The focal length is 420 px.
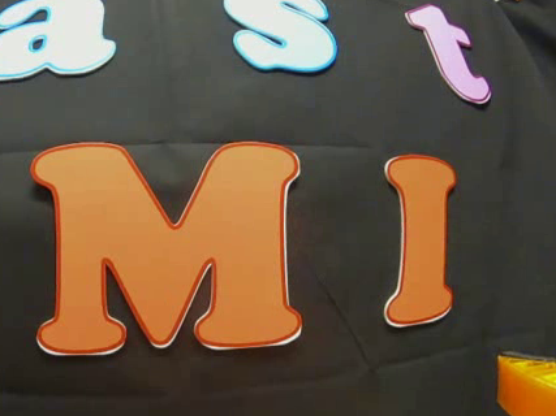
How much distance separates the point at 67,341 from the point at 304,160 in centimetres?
46.6

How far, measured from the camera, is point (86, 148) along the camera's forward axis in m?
0.547

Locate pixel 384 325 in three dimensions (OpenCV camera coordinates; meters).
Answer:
(0.187, 0.206, 0.653)

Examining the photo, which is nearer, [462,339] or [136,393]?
[136,393]

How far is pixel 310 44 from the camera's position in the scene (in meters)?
0.715

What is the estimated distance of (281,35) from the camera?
0.701 meters

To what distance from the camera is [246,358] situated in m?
0.575

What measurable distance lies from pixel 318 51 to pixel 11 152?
0.557 meters

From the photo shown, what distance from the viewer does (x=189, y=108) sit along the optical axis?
0.616 m

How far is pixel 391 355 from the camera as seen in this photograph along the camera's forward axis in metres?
0.652

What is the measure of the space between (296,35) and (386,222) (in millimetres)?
397

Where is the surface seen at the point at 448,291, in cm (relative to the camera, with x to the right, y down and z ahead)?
(32.3, 15.4, 70.9)

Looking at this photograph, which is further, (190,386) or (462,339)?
(462,339)

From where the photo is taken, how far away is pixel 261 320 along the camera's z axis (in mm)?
584

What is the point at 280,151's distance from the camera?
0.643 m

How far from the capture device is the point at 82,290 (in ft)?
1.662

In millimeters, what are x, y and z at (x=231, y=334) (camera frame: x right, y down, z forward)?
(-60, 203, 565)

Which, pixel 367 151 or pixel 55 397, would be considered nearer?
pixel 55 397

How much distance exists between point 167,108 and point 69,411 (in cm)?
53.8

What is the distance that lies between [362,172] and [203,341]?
392mm

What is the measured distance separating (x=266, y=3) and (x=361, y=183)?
1.356 ft

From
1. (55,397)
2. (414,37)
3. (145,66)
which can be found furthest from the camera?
(414,37)

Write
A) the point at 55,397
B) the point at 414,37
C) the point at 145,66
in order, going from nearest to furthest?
1. the point at 55,397
2. the point at 145,66
3. the point at 414,37
